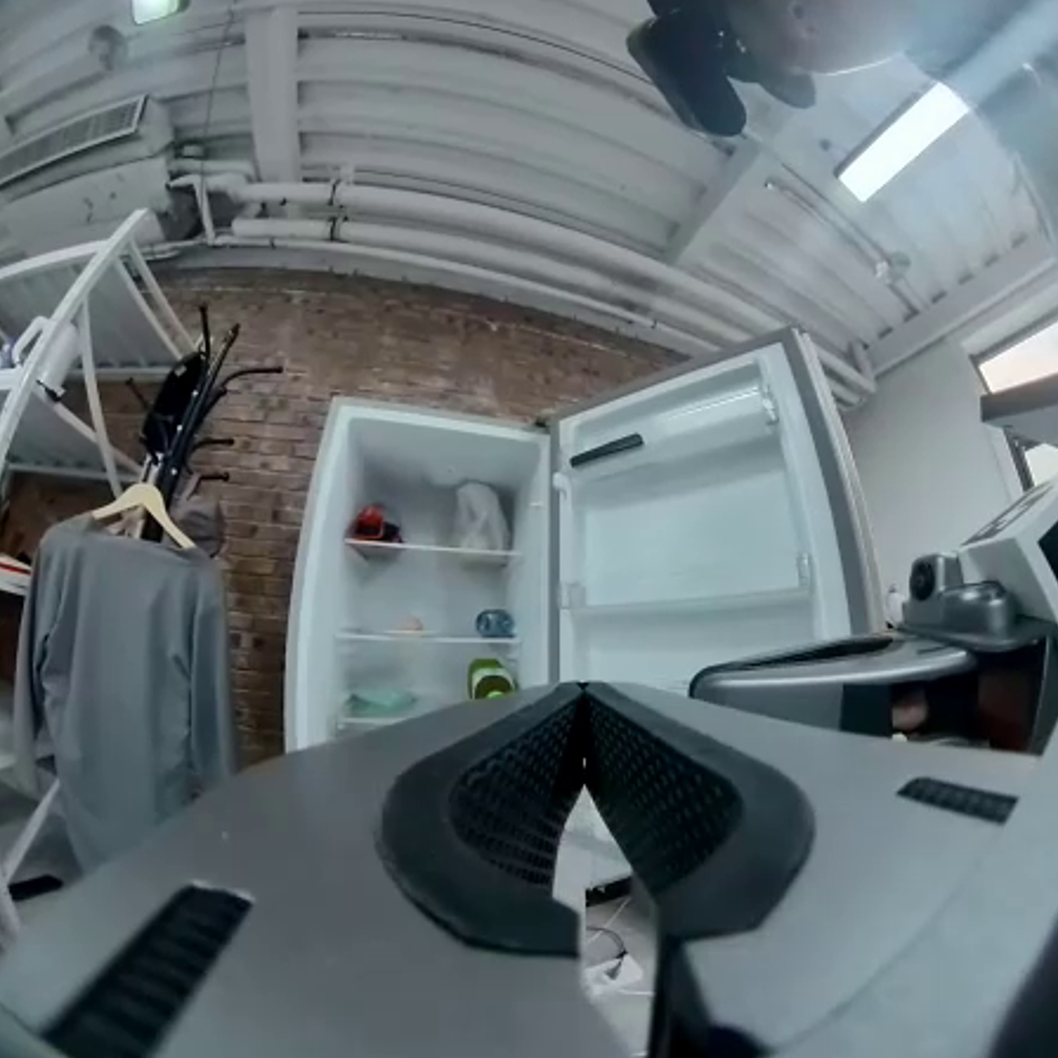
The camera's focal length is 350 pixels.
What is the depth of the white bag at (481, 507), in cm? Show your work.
Physical span ~ 17.0 cm
Opposite edges: (481, 485), (481, 549)
Span in the image = 549 - 485 = 64 px
Distance = focal length * physical span / span in the image = 350 * 17.0 / 64 = 93.0 cm
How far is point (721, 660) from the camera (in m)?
0.429
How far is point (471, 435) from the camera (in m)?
0.742
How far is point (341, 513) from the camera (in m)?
0.661
